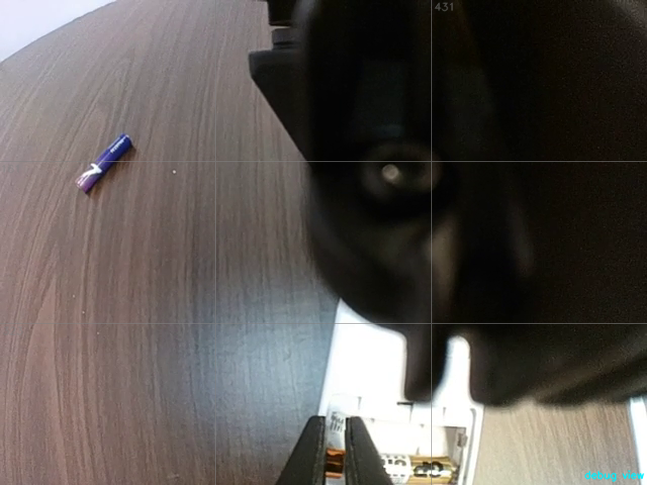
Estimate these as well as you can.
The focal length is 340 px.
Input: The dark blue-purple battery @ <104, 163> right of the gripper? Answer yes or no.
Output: no
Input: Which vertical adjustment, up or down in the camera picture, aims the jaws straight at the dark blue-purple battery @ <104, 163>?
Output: up
